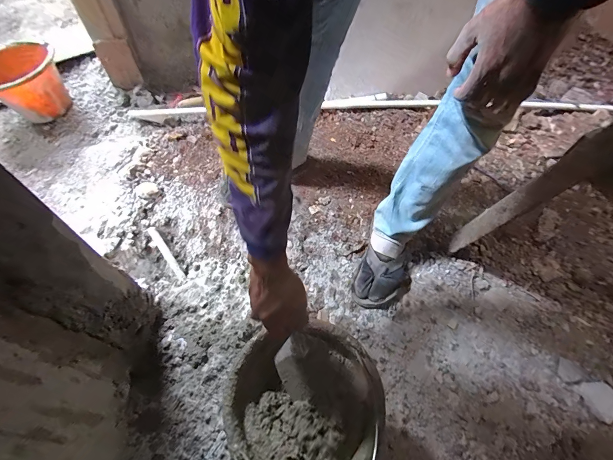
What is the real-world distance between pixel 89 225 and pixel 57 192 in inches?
6.95

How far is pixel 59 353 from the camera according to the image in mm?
418

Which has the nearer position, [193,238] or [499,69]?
[499,69]

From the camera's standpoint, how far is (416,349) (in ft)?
2.29

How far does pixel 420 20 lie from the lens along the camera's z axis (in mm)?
1003

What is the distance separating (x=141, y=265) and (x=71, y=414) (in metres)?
0.45

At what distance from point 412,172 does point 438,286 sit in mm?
314

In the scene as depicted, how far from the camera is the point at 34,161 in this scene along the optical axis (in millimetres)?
936

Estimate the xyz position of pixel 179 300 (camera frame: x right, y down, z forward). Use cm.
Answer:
(-32.2, 17.9, 79.7)

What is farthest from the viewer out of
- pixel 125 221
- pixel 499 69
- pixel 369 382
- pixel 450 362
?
pixel 125 221

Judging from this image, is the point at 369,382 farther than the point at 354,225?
No

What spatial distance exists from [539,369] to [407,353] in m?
0.30

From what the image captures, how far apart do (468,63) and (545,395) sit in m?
0.69

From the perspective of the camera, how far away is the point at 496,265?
833 millimetres

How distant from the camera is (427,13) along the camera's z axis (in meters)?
1.00

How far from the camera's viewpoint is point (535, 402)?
662 millimetres

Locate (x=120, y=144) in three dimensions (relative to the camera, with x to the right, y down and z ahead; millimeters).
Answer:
(-571, -263, 964)

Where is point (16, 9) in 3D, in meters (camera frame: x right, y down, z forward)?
(-1.247, -0.950, 1.349)

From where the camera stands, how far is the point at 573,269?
83.5cm

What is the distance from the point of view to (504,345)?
0.73 metres

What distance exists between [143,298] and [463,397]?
28.59 inches

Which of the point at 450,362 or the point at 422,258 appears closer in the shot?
the point at 450,362

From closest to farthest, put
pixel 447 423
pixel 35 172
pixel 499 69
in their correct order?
pixel 499 69, pixel 447 423, pixel 35 172
